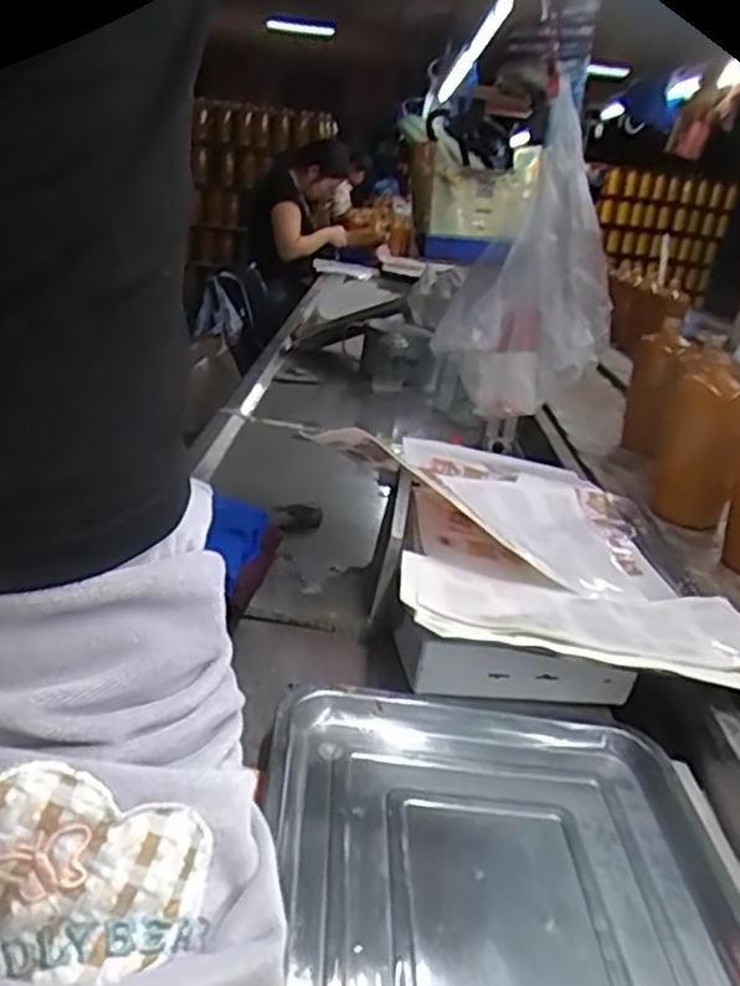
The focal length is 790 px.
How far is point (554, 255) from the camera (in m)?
0.861
